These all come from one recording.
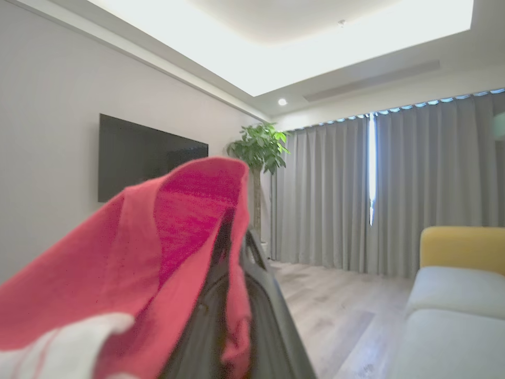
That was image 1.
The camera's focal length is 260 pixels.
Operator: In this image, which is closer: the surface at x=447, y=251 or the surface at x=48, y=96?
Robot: the surface at x=48, y=96
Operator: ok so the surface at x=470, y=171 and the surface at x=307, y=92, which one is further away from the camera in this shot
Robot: the surface at x=307, y=92
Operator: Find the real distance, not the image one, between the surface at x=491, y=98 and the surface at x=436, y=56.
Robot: 74 centimeters
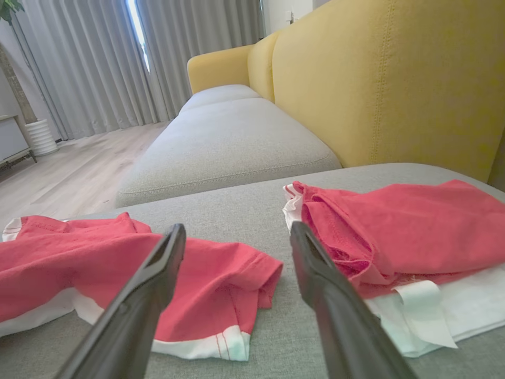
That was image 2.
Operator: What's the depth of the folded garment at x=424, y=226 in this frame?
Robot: 22 centimeters
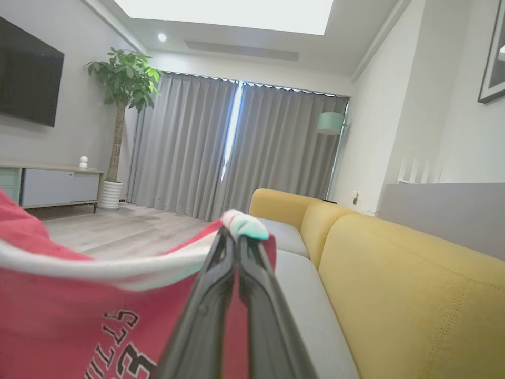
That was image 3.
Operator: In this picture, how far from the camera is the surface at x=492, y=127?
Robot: 127 centimeters
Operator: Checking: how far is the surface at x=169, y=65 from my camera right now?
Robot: 382 centimeters
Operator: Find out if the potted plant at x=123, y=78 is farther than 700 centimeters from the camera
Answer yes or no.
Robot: no
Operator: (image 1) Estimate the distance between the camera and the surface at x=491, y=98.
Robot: 281 centimeters
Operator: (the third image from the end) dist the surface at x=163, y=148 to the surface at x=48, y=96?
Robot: 98 centimeters
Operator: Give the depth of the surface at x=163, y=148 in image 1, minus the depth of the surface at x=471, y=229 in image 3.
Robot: 164 centimeters
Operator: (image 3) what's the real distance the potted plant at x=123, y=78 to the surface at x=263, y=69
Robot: 180 centimeters
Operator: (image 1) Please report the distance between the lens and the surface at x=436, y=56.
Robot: 271 centimeters
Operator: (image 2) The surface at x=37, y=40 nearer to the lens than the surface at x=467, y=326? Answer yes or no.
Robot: no
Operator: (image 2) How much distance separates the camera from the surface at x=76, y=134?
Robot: 343 centimeters
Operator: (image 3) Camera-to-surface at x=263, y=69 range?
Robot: 367 centimeters
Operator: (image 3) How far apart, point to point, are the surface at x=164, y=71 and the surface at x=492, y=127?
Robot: 378 centimeters
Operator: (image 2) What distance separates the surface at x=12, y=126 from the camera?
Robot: 228 centimeters
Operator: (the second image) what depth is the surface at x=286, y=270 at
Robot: 23 centimeters
